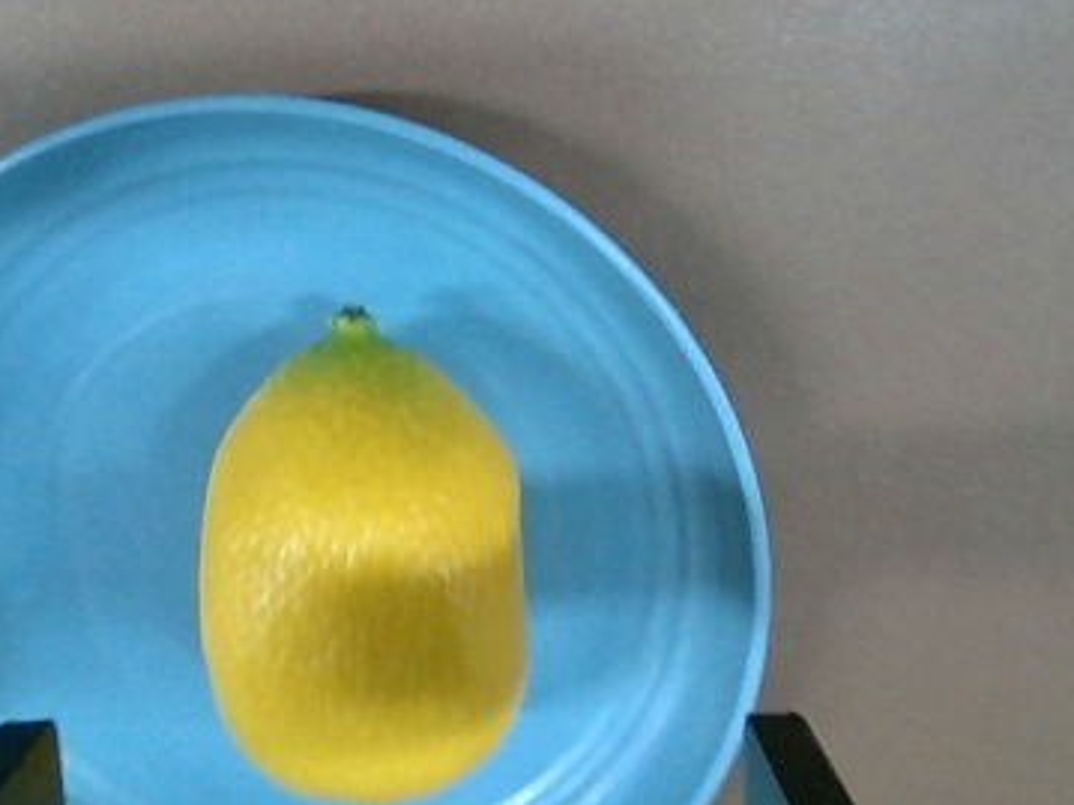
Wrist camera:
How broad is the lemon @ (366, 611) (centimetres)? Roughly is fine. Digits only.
6
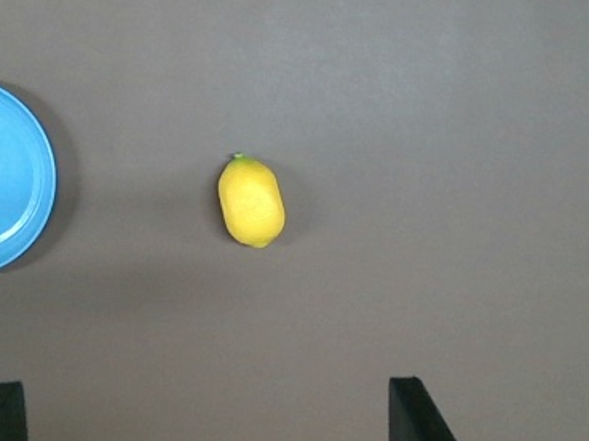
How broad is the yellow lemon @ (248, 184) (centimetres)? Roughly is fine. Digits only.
5
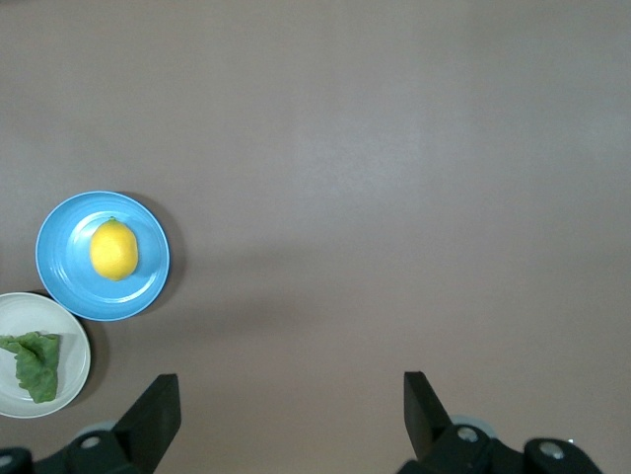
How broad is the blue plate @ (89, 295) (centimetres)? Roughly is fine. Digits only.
20
